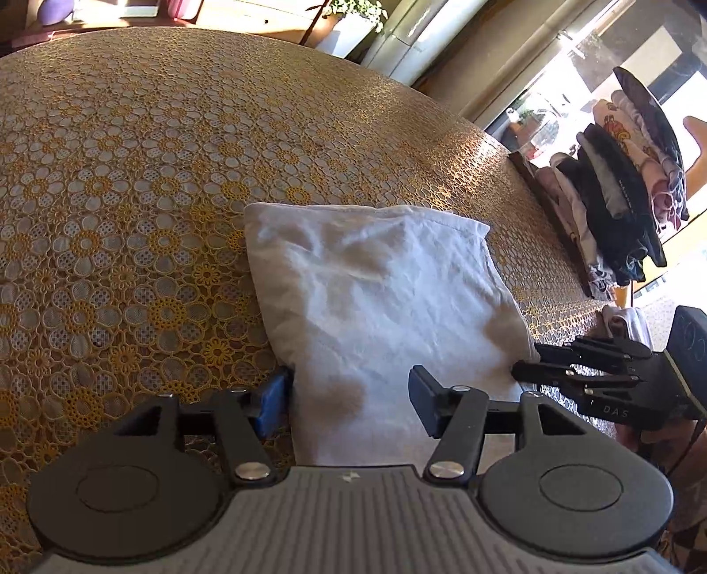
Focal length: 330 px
Where along the depth axis is the spot at x=569, y=115, counting from the camera?
64.6 inches.
The spot at x=169, y=108 vs the spot at x=302, y=308: how much deeper into the scene is the first?
2.4 inches.
What's the depth to the spot at x=151, y=427?
3.1 inches.
Please compare the spot at x=366, y=407 and the spot at x=214, y=116 and say which is nearer to the camera.
The spot at x=366, y=407.
